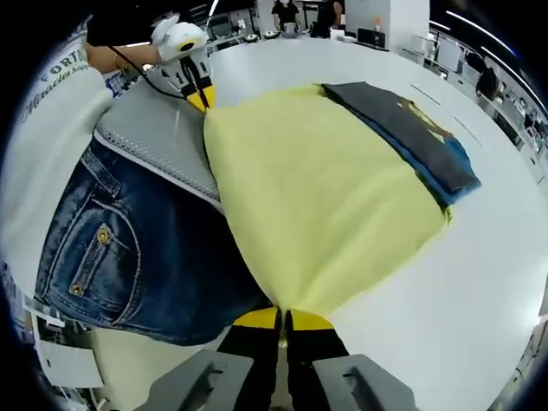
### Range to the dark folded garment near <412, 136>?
About 0.219m.

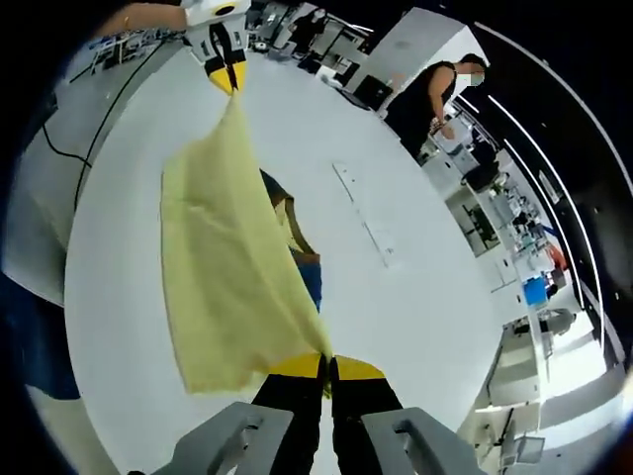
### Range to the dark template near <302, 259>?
About 0.316m.

